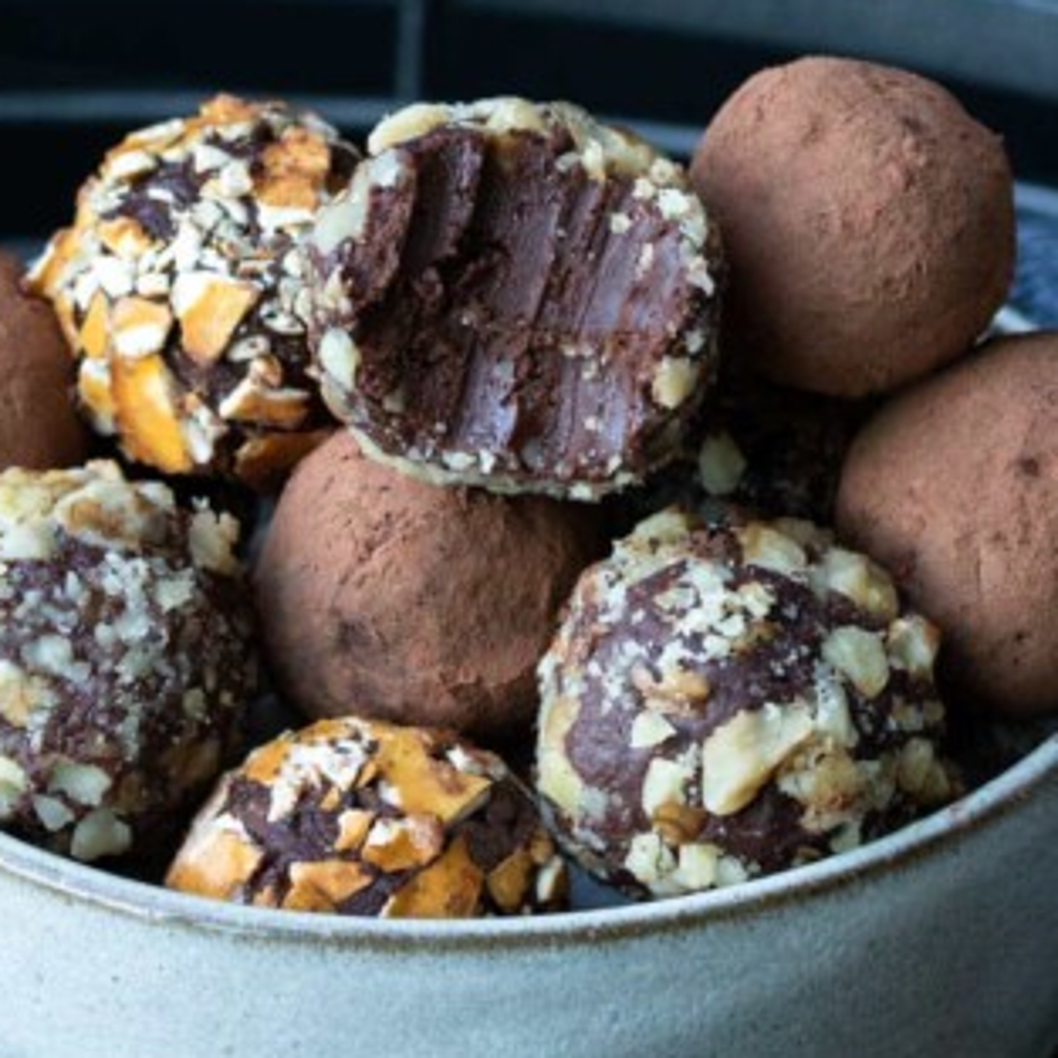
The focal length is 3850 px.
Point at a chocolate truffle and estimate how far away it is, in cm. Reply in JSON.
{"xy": [515, 299], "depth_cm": 29.5}
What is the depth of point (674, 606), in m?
0.291
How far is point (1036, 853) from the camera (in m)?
0.295
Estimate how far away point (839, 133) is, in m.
0.303
